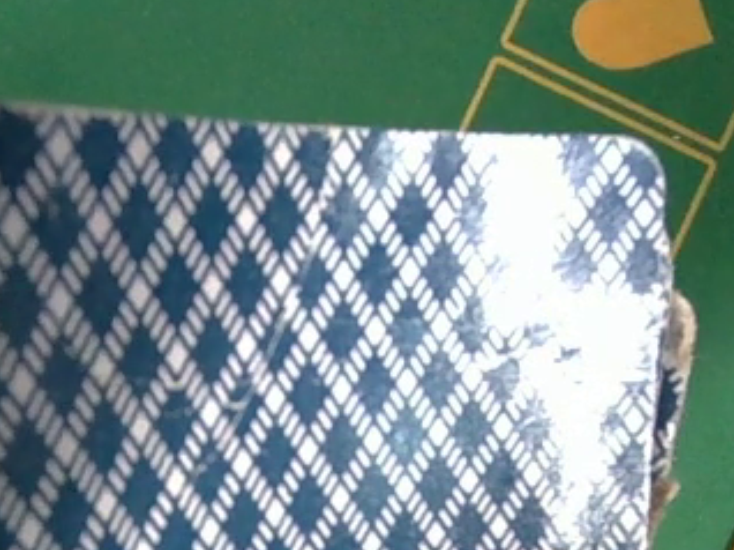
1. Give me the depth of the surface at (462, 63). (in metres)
about 0.209 metres
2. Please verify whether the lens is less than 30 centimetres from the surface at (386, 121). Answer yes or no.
yes
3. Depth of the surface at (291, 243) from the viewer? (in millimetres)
about 46 millimetres
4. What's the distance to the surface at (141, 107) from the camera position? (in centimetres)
about 20.0 centimetres
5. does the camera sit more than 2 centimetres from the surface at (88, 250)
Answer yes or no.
yes
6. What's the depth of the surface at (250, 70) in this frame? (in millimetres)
about 204 millimetres
